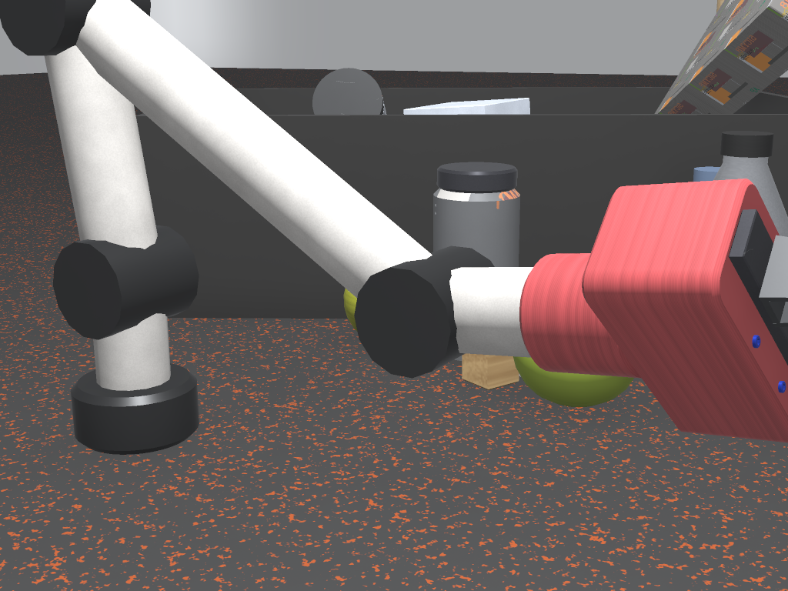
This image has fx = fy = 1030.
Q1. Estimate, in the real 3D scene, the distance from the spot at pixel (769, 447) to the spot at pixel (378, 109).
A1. roughly 45.6 cm

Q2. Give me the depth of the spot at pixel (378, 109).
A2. roughly 90.2 cm

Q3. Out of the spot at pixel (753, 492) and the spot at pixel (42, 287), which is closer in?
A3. the spot at pixel (753, 492)

